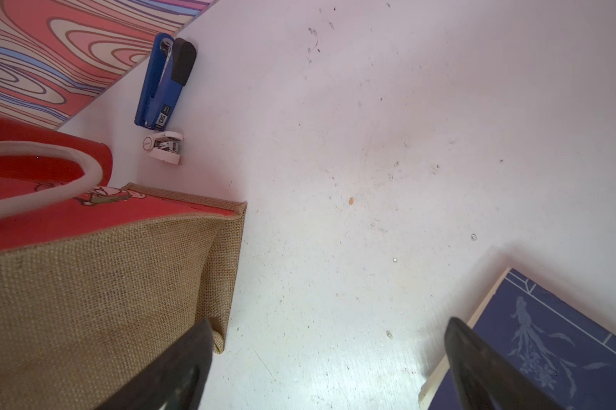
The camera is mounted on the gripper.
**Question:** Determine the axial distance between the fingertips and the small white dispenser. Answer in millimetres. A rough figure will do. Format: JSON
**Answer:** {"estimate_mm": 317}

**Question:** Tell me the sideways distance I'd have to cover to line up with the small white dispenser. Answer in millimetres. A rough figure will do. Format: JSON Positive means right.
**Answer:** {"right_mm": -275}

